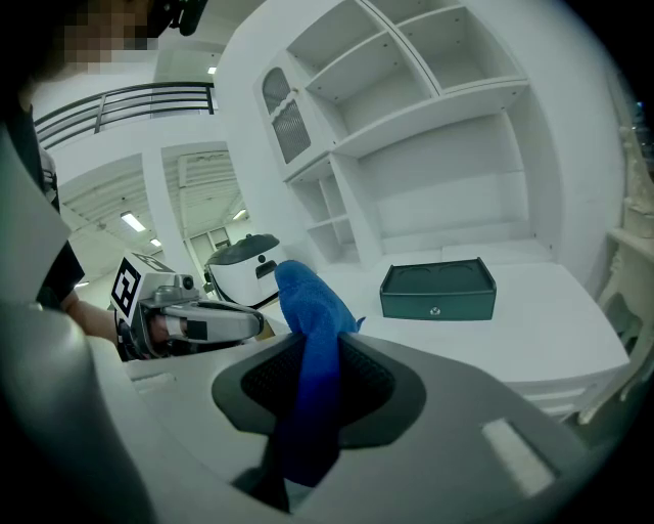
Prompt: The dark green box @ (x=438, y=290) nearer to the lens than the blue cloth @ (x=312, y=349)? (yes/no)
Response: no

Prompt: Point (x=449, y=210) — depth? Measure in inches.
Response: 21.5 in

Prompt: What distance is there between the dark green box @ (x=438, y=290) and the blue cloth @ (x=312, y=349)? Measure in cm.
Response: 30.3 cm

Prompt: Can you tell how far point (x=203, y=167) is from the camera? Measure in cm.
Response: 187.1 cm

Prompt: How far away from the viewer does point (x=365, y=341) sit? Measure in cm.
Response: 8.7 cm

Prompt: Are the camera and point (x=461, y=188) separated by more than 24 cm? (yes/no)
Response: yes

